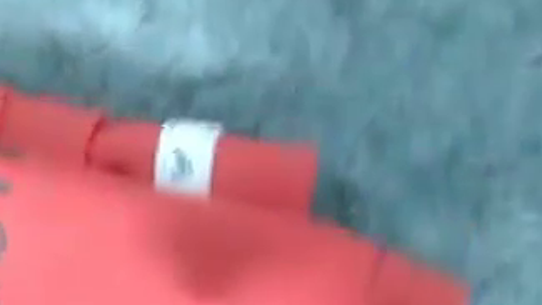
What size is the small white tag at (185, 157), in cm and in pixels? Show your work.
Physical size ≈ 1.3 cm
Opposite edges: (181, 192), (191, 121)
Apparent size = √((191 − 181)² + (192 − 121)²) = 72 px
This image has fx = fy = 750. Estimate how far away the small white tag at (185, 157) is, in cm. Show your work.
Distance from the camera = focal length × physical size ÷ apparent size = 750 × 1.3 ÷ 72 = 13.5 cm
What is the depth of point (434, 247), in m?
0.16
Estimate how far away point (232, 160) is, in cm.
13.5
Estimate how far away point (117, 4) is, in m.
0.14
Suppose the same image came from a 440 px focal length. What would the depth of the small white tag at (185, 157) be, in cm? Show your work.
Distance from the camera = focal length × physical size ÷ apparent size = 440 × 1.3 ÷ 72 = 7.9 cm
